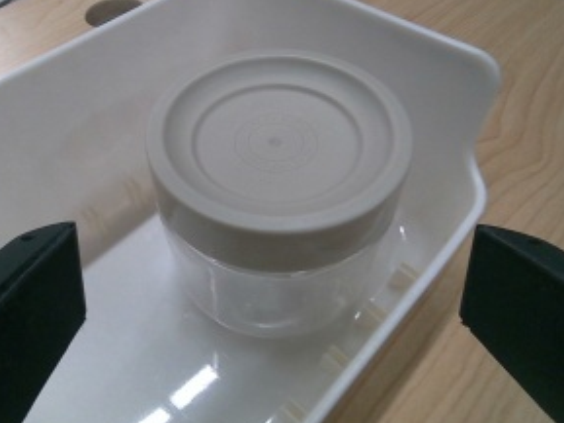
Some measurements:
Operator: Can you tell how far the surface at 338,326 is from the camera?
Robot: Roughly 7.3 inches.
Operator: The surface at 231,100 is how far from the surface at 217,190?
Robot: Roughly 1.6 inches.
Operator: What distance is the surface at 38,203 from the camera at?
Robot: Roughly 6.6 inches.
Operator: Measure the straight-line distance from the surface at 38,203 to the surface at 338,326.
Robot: Roughly 5.4 inches.
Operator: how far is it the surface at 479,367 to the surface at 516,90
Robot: Roughly 7.6 inches.
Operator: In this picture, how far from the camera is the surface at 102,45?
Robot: Roughly 6.2 inches.
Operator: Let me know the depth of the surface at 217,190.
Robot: Roughly 4.6 inches.
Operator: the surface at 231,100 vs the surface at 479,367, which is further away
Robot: The surface at 479,367.
